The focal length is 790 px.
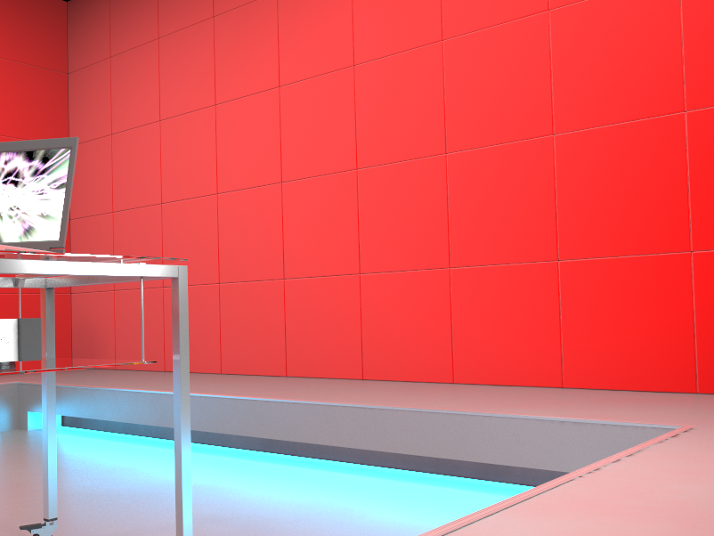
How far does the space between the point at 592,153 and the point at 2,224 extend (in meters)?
2.16

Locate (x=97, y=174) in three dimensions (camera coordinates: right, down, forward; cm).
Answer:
(-169, -61, 514)

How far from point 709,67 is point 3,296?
13.7ft

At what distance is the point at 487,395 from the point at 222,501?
3.44 feet

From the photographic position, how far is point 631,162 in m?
2.95

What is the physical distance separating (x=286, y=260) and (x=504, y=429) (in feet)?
6.39

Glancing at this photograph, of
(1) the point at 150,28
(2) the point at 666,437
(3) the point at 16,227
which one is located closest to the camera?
(3) the point at 16,227

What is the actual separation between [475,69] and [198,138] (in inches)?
71.1

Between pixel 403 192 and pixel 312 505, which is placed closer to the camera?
pixel 312 505

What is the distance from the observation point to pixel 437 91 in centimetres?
350

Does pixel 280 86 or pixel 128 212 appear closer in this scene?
pixel 280 86

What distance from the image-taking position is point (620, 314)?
2.95 meters

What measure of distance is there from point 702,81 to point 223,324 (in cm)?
266

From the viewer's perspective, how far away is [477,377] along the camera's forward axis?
3.33 metres

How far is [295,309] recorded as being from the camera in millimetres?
4002

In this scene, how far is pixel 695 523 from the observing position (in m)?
1.13

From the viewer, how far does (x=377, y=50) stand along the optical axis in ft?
12.2

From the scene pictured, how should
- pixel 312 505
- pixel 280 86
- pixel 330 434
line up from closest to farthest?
1. pixel 312 505
2. pixel 330 434
3. pixel 280 86

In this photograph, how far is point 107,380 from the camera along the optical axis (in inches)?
161

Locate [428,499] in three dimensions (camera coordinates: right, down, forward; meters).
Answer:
(0.22, 0.70, 2.37)

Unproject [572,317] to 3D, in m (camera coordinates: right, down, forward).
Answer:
(0.84, 0.19, 3.07)

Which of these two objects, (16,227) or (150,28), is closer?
(16,227)

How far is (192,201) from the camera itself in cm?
453
